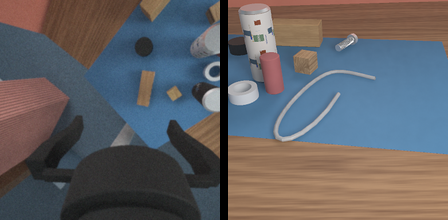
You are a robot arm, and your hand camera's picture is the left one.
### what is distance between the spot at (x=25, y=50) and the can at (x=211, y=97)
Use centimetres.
163.1cm

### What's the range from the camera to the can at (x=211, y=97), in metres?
0.260m

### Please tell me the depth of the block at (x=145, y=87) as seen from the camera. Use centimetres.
41.7cm

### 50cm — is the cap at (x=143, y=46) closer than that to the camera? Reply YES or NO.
YES

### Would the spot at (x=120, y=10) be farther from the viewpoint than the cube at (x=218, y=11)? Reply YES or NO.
YES

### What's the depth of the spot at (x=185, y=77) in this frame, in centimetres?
38.2cm

